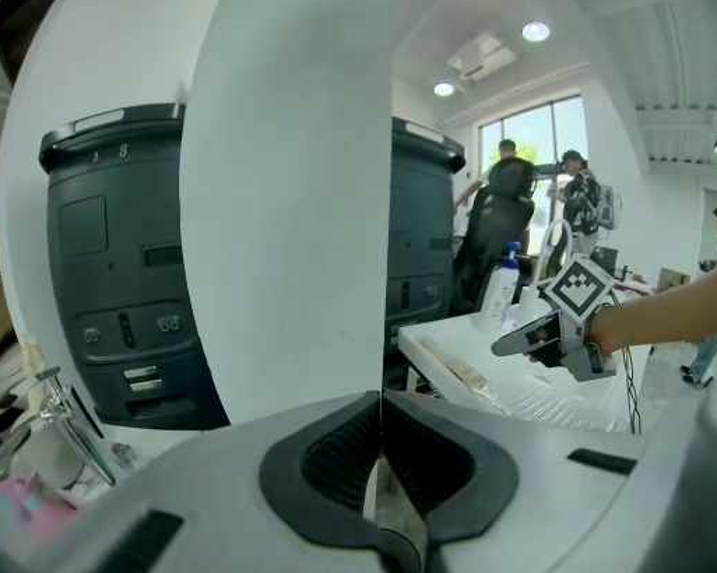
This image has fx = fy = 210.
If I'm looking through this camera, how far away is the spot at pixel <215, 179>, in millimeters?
163 millimeters.
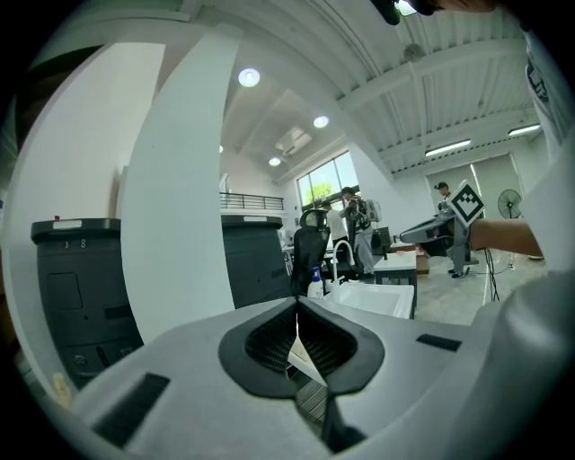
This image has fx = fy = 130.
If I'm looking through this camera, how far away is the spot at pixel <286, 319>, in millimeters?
86 millimeters.
